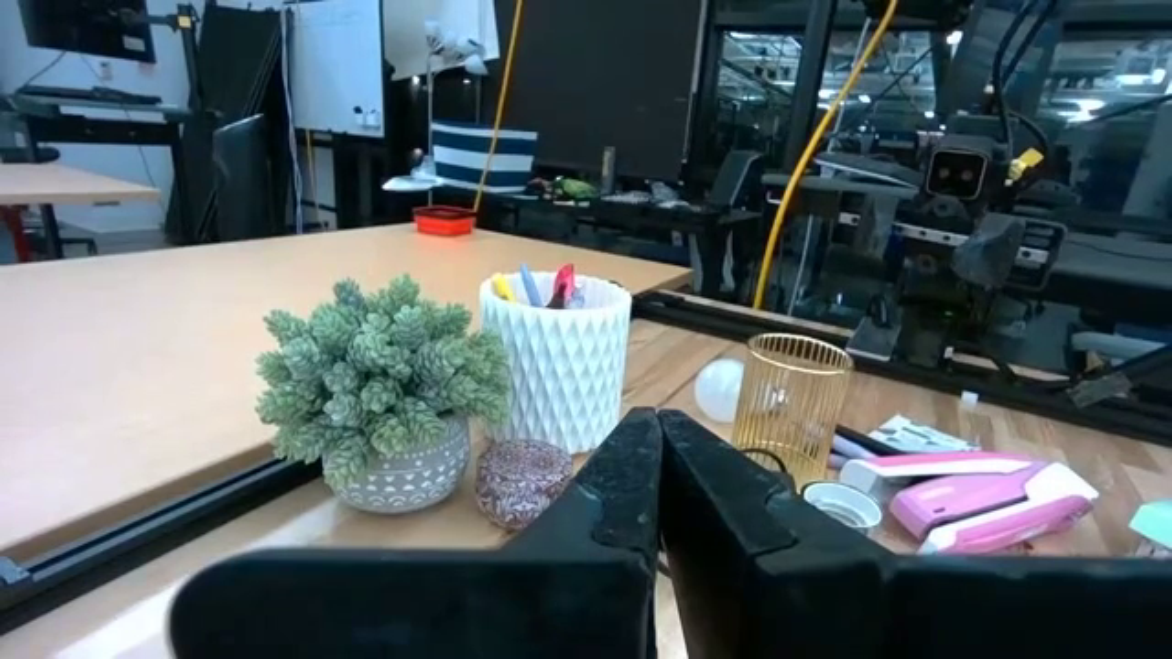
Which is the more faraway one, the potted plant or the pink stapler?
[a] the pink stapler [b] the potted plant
a
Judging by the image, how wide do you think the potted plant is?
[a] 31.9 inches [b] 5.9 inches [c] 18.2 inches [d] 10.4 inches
b
